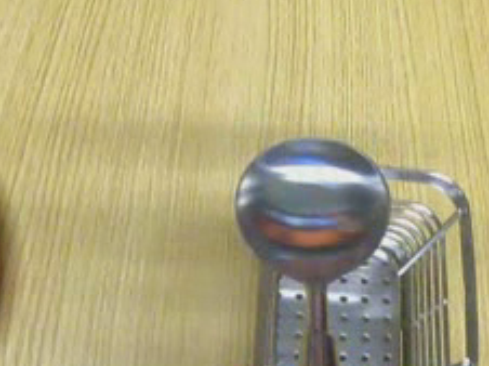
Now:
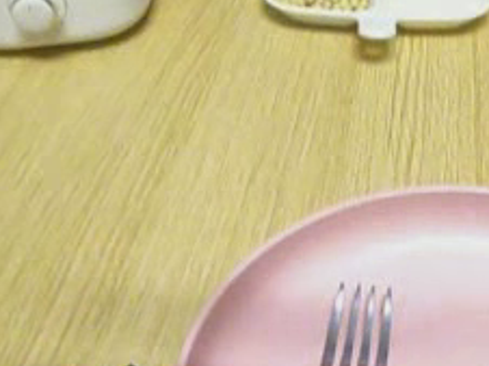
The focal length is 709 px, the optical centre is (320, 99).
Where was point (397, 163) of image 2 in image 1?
out of view
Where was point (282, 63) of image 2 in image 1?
out of view
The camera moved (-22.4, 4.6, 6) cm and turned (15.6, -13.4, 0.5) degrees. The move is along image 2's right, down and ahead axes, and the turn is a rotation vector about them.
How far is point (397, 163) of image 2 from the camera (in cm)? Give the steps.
In image 1: out of view, so can't triangulate
Depth by eye ≈ 35.1 cm
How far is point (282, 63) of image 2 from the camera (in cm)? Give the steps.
In image 1: out of view, so can't triangulate
Depth by eye ≈ 42.2 cm
